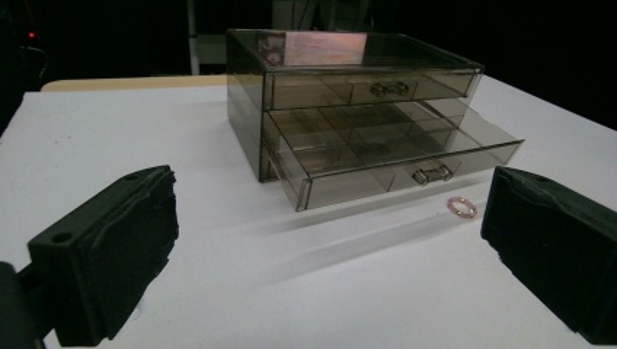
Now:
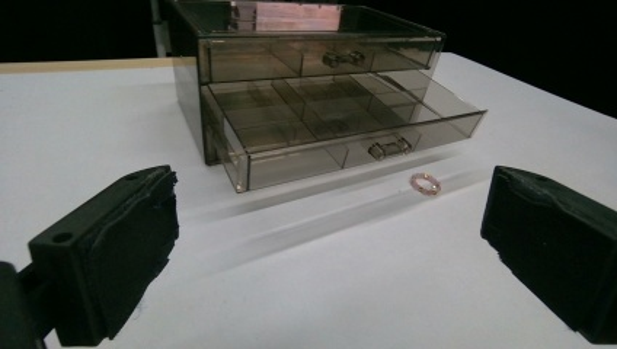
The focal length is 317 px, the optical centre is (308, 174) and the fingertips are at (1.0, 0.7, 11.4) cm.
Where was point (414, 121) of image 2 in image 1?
[452, 148]
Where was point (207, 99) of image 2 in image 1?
[267, 124]
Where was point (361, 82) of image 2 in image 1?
[403, 109]
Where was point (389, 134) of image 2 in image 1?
[431, 161]
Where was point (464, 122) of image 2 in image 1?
[502, 151]
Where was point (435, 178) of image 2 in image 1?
[471, 202]
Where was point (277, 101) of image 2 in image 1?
[327, 126]
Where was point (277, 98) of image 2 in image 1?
[327, 123]
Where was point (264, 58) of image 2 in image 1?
[318, 89]
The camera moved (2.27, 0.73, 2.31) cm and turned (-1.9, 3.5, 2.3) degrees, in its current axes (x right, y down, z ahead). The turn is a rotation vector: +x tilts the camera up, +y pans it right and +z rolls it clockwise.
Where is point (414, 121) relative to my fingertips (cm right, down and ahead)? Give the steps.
Same point in image 1: (452, 148)
Lens distortion: small, but there's too little parallax to triangulate reliably
Depth by eye ~ 33.5 cm
Right of the camera = (x - centre x) * depth / focal length = (414 - 308) * 33.5 / 317 = 11.2 cm
Down from the camera = (y - centre y) * depth / focal length = (121 - 174) * 33.5 / 317 = -5.6 cm
Offset = (right, down, depth) - fingertips = (11.2, -5.6, 33.5) - (1.0, 0.7, 11.4) = (10.2, -6.3, 22.1) cm
If I closed now, would that point be between the fingertips? no
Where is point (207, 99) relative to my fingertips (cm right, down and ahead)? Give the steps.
Same point in image 1: (267, 124)
Lens distortion: small
With the camera's turn undone = (267, 124) rotated by (1.9, -3.5, -2.3) degrees = (245, 115)
Parallax in x = 245 - 207 = 38 px
Pixels from centre = 245 - 308 = -63 px
Depth = (focal length * move right - pixels from centre * move ahead) / parallax = (317 * 2.27 - (-63) * 2.31) / 38 = (719.59 - (-145.53)) / 38 = 865.12 / 38 = 22.8 cm
Right of the camera = (x - centre x) * depth / focal length = (207 - 308) * 22.8 / 317 = -7.3 cm
Down from the camera = (y - centre y) * depth / focal length = (99 - 174) * 22.8 / 317 = -5.4 cm
Offset = (right, down, depth) - fingertips = (-7.3, -5.4, 22.8) - (1.0, 0.7, 11.4) = (-8.3, -6.1, 11.4) cm
If I closed now, would that point be between the fingertips? no
